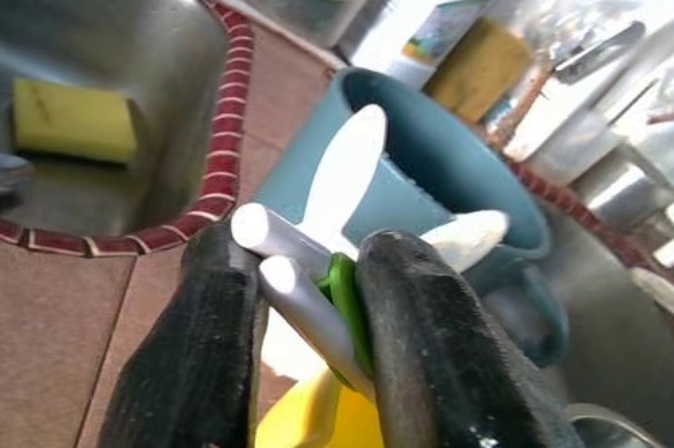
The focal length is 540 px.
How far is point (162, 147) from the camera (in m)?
0.472
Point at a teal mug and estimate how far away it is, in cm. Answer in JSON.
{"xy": [436, 172], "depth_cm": 21.8}
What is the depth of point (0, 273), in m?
0.175
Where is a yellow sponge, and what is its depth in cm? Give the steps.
Pixel: (70, 120)
Edge pixels: (14, 112), (134, 129)
Size in the image = sqrt((134 - 14)^2 + (129 - 112)^2) = 121 px
Actual size: about 9.6 cm
Depth = focal length * actual size / size in the image = 540 * 9.6 / 121 = 42.8 cm
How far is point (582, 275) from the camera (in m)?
0.600
